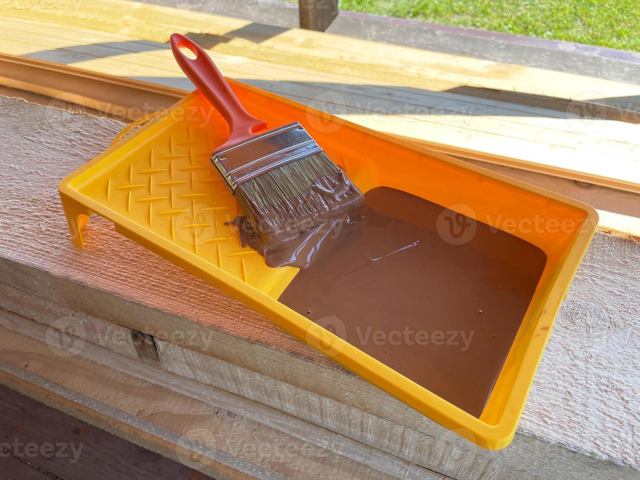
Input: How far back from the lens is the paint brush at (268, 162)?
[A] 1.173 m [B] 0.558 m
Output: B
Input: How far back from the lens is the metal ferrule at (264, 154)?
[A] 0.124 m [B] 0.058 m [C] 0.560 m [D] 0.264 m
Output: C
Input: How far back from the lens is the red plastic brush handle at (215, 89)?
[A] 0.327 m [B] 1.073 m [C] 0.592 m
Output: C
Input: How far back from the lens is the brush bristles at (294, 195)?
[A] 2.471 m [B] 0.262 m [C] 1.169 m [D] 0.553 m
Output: D
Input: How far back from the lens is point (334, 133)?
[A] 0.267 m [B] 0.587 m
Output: B
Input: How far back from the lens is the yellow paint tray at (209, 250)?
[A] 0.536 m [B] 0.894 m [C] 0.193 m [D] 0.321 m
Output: A
